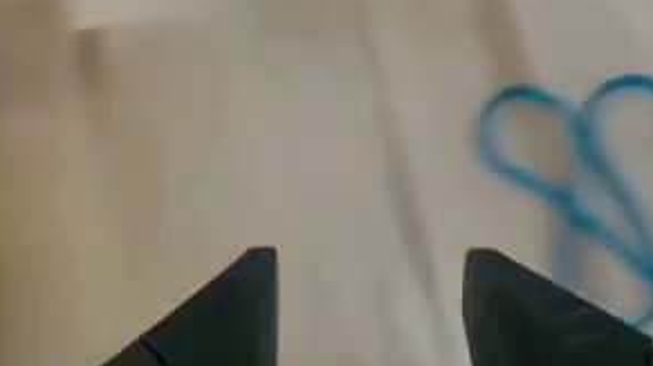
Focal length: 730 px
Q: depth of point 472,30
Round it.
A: 0.21 m.
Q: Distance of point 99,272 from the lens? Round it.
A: 0.19 m.
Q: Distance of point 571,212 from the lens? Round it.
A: 0.20 m.
